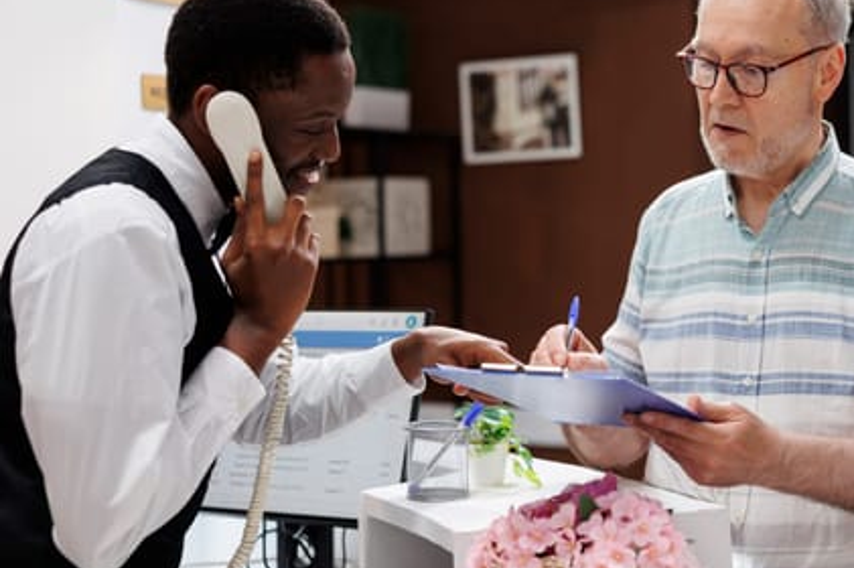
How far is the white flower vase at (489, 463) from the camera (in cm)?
207.6
